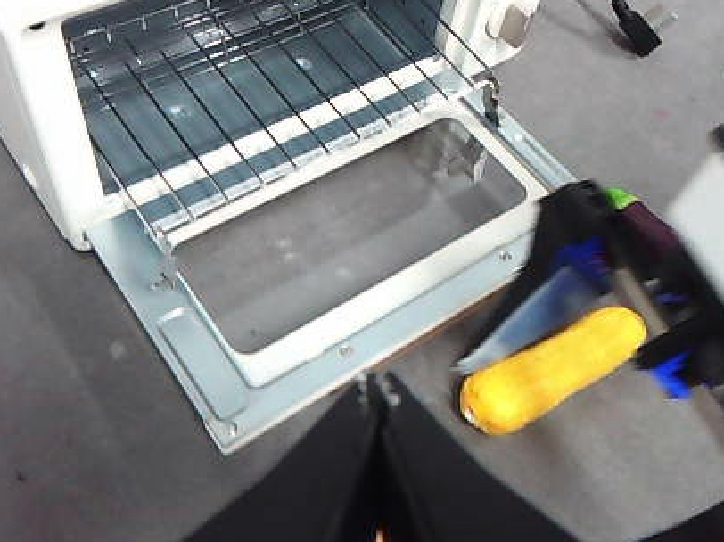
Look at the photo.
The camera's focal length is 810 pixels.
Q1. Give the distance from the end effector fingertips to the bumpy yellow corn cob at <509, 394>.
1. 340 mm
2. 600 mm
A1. 1

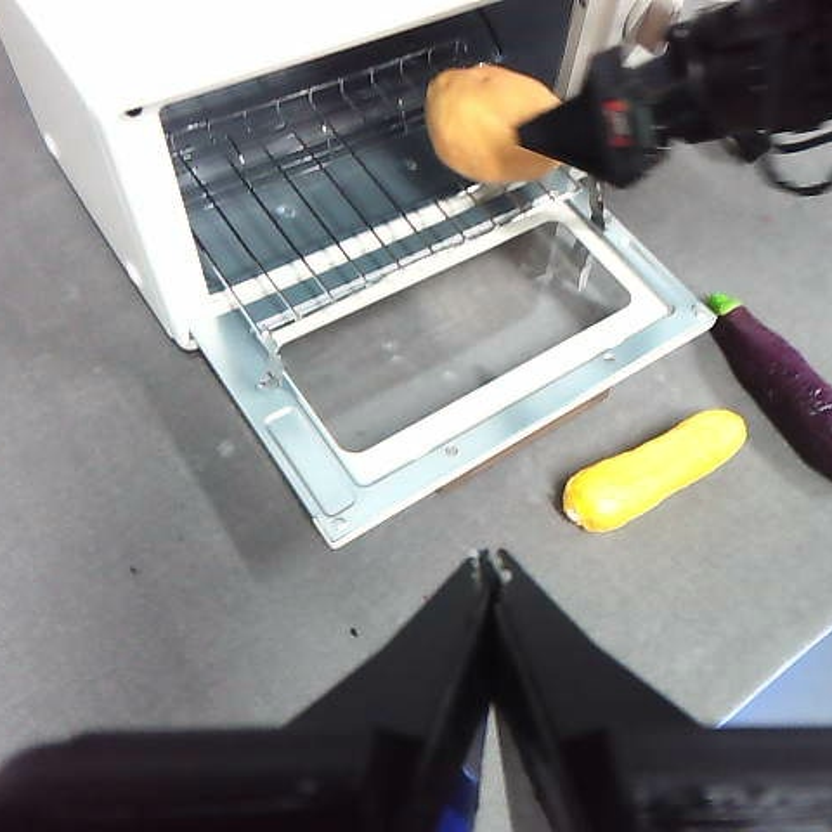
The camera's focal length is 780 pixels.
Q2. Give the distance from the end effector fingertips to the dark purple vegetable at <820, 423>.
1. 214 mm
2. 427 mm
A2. 2

